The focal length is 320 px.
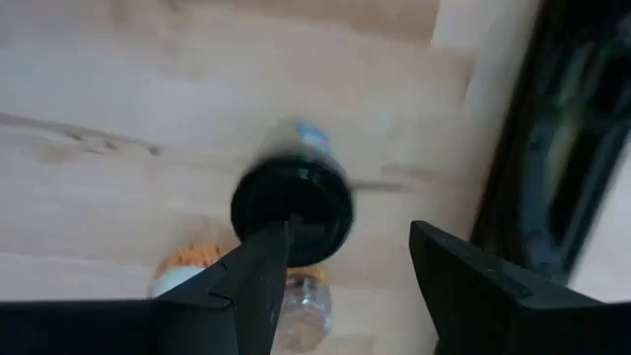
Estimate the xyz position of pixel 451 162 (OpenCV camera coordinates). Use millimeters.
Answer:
(93, -12, 228)

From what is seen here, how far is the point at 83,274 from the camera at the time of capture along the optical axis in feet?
0.76

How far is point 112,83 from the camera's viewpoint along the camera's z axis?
19.6cm

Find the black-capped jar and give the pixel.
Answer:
[293,202]

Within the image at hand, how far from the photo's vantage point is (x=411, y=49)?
20.4 cm

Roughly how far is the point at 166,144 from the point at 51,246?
4.47 inches

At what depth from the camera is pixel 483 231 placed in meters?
0.24

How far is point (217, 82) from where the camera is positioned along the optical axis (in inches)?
7.90

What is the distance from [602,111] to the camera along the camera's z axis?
0.20 metres

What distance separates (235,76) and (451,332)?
7.12 inches

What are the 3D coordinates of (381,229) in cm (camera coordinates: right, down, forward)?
(4.5, 3.7, 23.9)

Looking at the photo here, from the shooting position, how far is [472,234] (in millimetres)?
245

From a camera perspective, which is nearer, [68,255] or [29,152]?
[29,152]

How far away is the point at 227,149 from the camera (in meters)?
0.21

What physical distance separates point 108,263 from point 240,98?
15.5 cm

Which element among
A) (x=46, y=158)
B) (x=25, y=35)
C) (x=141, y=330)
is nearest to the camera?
(x=141, y=330)

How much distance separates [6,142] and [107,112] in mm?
67
